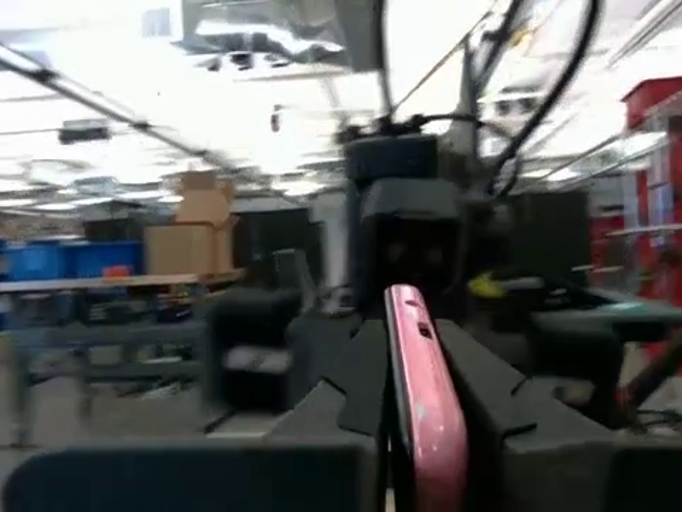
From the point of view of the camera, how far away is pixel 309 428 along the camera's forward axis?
2.32 inches

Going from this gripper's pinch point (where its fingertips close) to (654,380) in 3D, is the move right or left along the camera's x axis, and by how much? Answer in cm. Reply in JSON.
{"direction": "right", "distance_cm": 35.8}

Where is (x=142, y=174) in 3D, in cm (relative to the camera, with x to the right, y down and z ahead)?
(-224.5, -92.6, 533.2)

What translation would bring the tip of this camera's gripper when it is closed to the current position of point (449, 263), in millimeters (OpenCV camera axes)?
(41, -16, 131)

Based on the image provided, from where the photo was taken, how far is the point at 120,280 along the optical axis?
3111mm

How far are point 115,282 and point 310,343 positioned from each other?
3249 millimetres

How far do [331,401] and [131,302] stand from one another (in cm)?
375.5

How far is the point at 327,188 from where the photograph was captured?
5299 mm

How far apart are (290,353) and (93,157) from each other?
5913 millimetres

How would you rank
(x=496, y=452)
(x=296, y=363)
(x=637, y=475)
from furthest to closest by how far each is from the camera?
1. (x=296, y=363)
2. (x=496, y=452)
3. (x=637, y=475)

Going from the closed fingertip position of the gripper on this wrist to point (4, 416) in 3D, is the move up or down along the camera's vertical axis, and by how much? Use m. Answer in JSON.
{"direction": "down", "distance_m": 1.252}

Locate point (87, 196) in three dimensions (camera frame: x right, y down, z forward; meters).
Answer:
(-2.880, -0.669, 5.362)

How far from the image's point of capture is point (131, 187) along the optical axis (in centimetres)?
532.6

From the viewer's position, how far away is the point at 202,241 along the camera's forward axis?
3255 mm

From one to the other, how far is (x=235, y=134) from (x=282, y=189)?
821 millimetres

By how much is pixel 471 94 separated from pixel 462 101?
0.05 m

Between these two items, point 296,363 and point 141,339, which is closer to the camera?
point 296,363

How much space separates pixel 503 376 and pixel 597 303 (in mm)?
1198

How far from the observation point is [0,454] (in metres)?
3.08

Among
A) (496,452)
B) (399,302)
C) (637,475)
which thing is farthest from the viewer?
(399,302)

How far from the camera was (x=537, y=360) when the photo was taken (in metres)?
0.21

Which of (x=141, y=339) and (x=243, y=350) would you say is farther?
(x=141, y=339)

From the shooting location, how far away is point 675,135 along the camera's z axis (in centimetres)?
219.2

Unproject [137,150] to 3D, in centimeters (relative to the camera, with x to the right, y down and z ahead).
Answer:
(-231.0, -120.1, 533.3)

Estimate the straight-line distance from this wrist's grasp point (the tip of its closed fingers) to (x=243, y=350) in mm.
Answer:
142

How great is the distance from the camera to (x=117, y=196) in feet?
17.54
